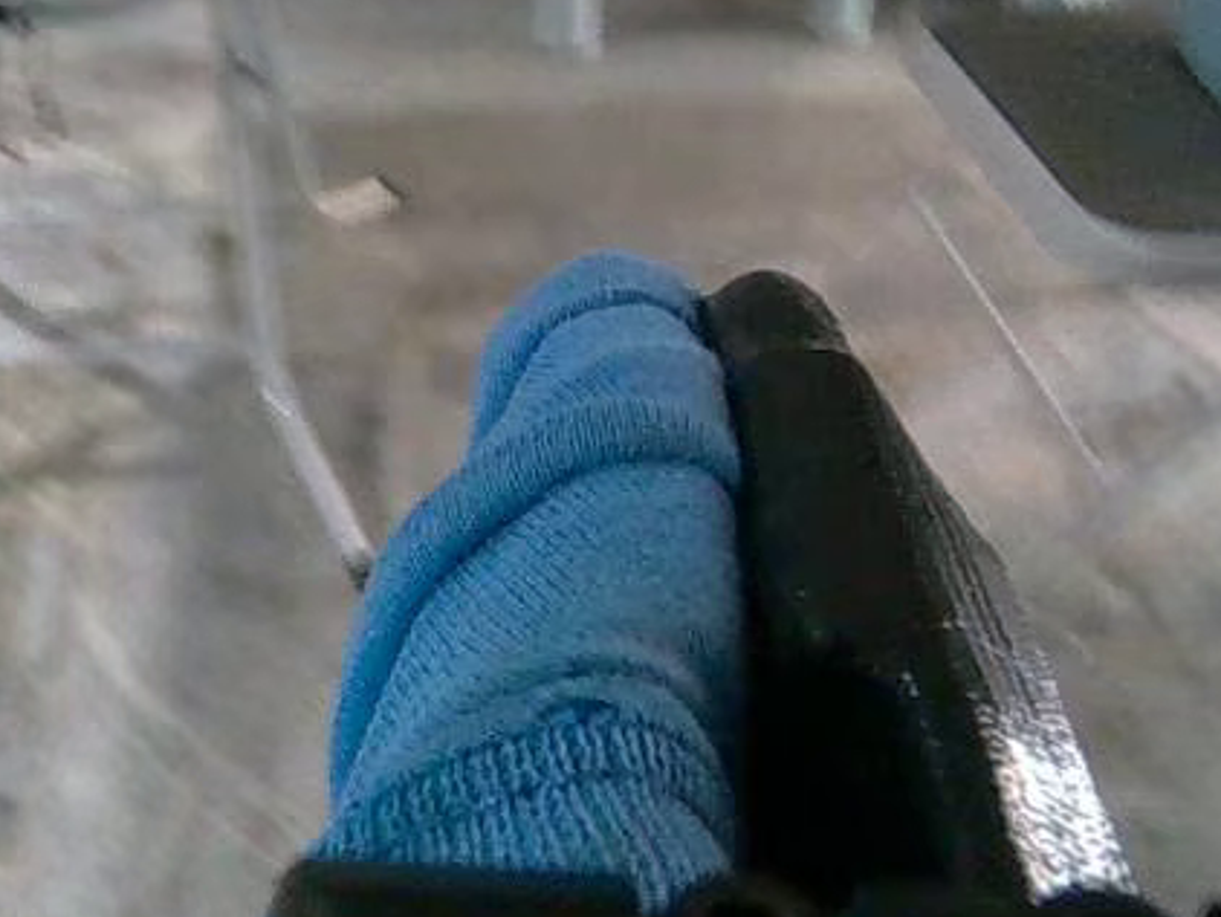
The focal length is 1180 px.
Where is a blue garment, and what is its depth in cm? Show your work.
Position in the image: (577, 536)
Edge pixels: (391, 543), (740, 598)
Apparent size = √((740 - 391)² + (598 - 543)²) = 353 px
Physical size ≈ 2.1 cm
Depth = focal length × physical size / apparent size = 1180 × 2.1 / 353 = 7.0 cm
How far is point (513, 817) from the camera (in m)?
0.063
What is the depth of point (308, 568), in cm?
102.9
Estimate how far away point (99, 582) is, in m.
1.012
